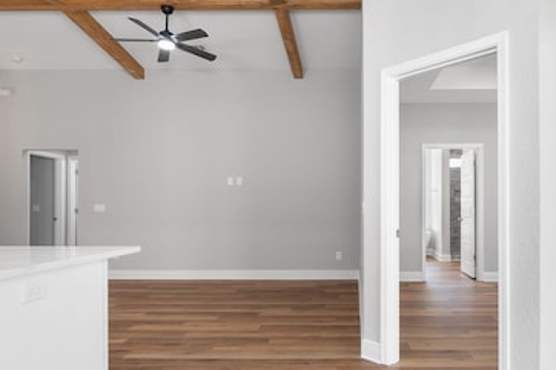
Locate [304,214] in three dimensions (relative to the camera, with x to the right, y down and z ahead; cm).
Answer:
(43, 44, 689)

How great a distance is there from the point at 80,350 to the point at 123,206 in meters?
5.34

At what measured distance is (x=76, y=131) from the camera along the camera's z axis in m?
7.48

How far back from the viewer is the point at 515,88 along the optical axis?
2.29 metres

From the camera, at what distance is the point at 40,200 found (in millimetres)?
8453

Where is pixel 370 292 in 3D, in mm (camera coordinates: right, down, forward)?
(663, 762, 3166)

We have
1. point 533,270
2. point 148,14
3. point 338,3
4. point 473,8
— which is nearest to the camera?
point 533,270

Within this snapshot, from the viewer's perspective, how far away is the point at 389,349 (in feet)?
9.87

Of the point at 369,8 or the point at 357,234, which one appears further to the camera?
the point at 357,234

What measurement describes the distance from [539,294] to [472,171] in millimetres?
5084

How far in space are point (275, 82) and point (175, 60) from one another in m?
1.43

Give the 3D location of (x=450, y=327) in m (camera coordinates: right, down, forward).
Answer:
(1.55, 1.29, 3.88)

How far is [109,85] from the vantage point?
7431 millimetres

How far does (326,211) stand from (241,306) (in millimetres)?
2265

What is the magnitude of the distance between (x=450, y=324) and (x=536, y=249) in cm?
211

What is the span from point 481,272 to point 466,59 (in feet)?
14.7

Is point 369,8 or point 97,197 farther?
point 97,197

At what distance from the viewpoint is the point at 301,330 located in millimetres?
3980

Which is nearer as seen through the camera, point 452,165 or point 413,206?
point 413,206

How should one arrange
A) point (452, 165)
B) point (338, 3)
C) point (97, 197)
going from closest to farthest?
point (338, 3), point (97, 197), point (452, 165)

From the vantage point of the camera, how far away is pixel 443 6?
2754 millimetres

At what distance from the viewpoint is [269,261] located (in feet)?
22.7

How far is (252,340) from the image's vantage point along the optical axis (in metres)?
3.76
